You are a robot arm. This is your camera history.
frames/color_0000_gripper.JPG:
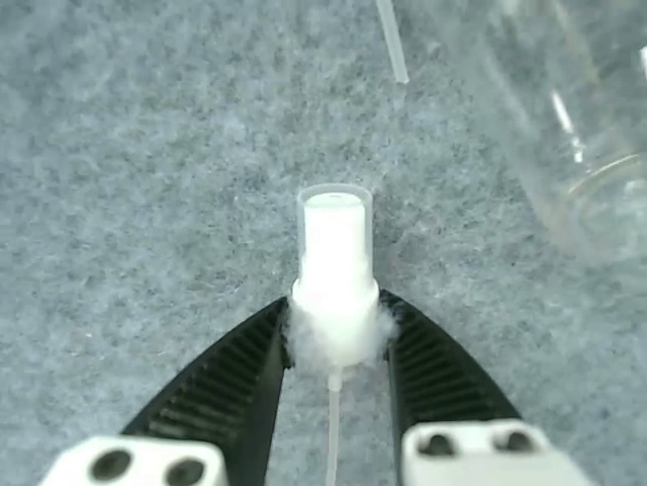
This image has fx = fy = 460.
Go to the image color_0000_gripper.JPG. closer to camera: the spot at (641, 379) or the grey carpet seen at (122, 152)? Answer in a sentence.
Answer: Comparing the spot at (641, 379) and the grey carpet seen at (122, 152), the smaller distance from the camera belongs to the grey carpet seen at (122, 152).
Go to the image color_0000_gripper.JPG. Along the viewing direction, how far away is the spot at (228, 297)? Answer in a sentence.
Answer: Along the camera's viewing axis, the spot at (228, 297) is 14.3 centimetres out.
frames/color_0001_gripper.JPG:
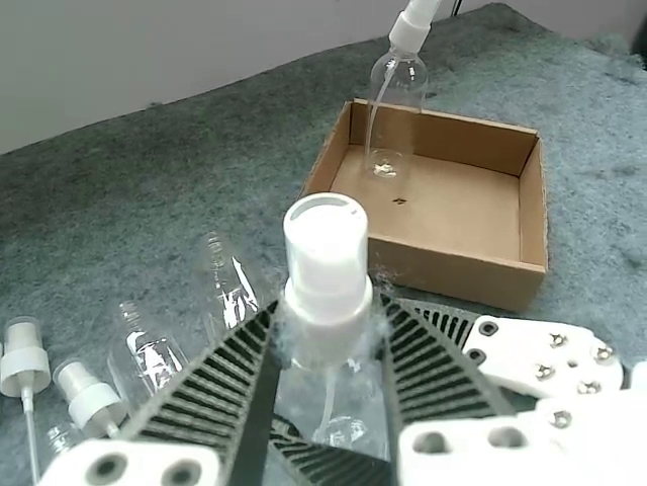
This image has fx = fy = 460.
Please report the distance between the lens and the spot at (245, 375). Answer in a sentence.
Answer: Measured from the camera, the spot at (245, 375) is 10.1 centimetres away.
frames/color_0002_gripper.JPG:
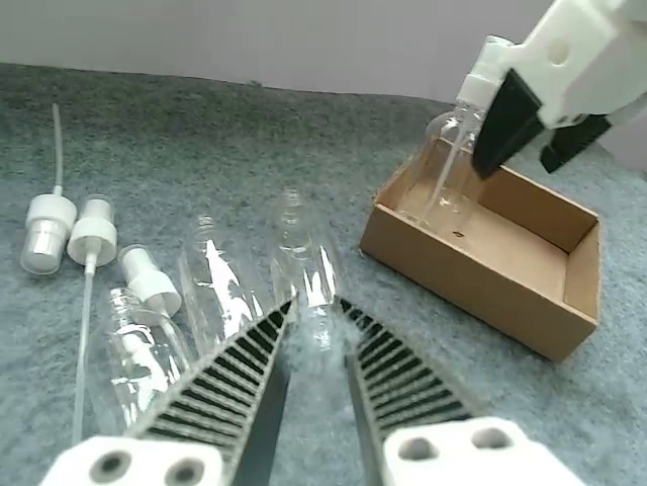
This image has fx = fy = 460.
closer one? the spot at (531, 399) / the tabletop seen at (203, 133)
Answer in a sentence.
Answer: Of the spot at (531, 399) and the tabletop seen at (203, 133), the one in front from the camera's view is the spot at (531, 399).
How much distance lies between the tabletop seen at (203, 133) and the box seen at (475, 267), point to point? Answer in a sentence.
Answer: The tabletop seen at (203, 133) and the box seen at (475, 267) sit about 24.0 centimetres from each other.
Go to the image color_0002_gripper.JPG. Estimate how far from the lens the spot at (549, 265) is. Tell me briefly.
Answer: The spot at (549, 265) is at a depth of 38.0 centimetres.
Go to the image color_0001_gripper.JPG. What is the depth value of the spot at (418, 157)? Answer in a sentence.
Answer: Relative to the camera, the spot at (418, 157) sits at a depth of 39.4 centimetres.
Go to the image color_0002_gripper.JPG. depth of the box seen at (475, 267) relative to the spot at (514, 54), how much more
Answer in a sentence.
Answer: From the viewpoint, the box seen at (475, 267) is farther than the spot at (514, 54) by approximately 8.9 centimetres.
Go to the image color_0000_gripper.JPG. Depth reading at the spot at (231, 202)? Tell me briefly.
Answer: The camera depth at the spot at (231, 202) is 12.9 centimetres.
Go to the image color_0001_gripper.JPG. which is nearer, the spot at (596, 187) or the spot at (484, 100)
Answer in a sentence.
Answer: Of the spot at (596, 187) and the spot at (484, 100), nearest the camera position is the spot at (596, 187).
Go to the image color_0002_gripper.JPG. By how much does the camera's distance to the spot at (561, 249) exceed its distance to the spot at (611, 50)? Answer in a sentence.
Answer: Compared with the spot at (611, 50), the spot at (561, 249) is farther from the lens by 23.5 centimetres.
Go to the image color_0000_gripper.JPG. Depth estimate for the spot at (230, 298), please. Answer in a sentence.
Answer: Along the camera's viewing axis, the spot at (230, 298) is 14.3 centimetres out.
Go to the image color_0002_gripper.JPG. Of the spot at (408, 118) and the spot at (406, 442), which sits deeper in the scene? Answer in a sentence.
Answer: Of the spot at (408, 118) and the spot at (406, 442), the one farther from the camera is the spot at (408, 118).
